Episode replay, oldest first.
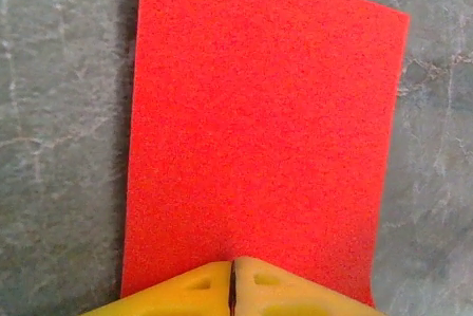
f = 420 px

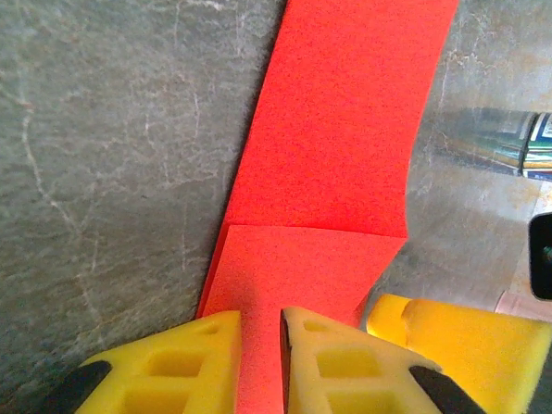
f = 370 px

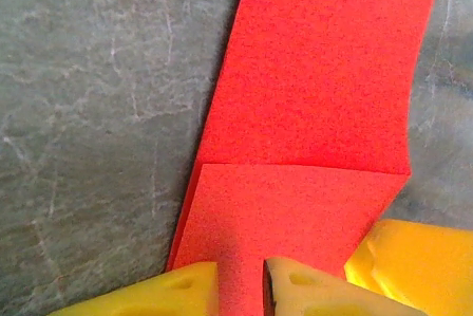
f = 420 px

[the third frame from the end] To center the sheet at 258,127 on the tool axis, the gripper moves 0.5 cm right and 3.1 cm up.
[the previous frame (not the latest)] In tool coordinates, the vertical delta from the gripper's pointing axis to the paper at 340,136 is 3.9 cm up.
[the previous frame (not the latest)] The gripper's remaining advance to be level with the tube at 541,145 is 26.2 cm.
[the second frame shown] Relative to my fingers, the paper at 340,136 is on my right.
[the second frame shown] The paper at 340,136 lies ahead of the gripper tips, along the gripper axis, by 3.8 cm.
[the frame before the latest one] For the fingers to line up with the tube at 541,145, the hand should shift 26.9 cm right.
